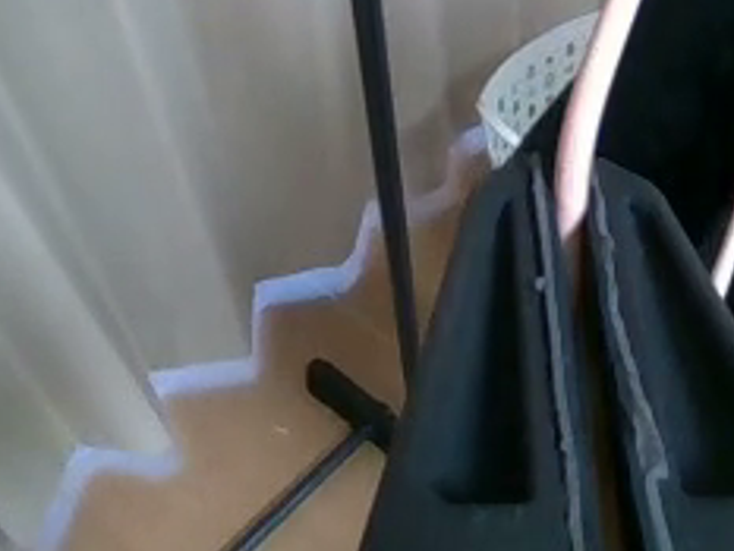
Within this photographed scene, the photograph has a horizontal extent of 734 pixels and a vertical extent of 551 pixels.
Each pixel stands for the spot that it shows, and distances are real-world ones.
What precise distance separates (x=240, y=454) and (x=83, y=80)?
0.568 meters

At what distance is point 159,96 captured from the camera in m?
1.034

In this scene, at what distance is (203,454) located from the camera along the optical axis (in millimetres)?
1350

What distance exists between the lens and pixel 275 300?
54.72 inches

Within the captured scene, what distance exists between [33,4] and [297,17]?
1.003ft

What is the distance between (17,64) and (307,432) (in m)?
0.631

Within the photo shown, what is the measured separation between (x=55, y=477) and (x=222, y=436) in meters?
0.211

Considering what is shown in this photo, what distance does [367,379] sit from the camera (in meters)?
1.380

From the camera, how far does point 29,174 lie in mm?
975

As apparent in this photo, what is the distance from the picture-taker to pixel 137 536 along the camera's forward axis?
1290mm

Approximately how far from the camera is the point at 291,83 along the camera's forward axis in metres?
1.158

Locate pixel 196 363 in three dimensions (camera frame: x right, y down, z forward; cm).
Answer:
(-20.8, 11.0, 133.2)

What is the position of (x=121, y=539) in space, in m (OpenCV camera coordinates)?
(-0.290, 0.319, 1.290)

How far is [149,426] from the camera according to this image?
1.276 m

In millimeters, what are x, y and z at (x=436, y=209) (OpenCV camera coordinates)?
(107, -98, 1498)

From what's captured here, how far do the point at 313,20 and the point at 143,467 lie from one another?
0.600m

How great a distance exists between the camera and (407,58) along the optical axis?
1.283 metres
